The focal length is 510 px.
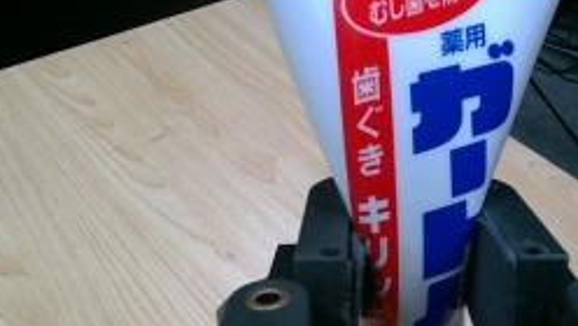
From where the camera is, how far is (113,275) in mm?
320

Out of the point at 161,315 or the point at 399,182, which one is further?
the point at 161,315

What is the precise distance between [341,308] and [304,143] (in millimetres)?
328

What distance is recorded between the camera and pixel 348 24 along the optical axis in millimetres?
68

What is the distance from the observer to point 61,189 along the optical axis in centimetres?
37.3

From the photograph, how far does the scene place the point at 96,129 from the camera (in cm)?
41.8

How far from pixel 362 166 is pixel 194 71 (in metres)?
0.41

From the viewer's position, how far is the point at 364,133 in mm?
74

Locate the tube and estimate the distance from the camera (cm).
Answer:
[420,119], 7.3 cm

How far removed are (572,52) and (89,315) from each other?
1.74 m

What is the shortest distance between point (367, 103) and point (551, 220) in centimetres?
31.9

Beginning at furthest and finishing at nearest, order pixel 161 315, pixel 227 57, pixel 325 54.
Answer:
pixel 227 57, pixel 161 315, pixel 325 54

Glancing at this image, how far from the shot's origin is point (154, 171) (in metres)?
0.38

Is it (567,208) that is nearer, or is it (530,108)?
(567,208)

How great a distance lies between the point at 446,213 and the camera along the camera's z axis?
0.08 meters

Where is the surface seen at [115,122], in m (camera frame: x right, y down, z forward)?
(-0.134, -0.032, 0.423)

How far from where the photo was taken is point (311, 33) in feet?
0.23

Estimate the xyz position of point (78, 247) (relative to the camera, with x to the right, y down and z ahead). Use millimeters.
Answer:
(-129, 53, 337)
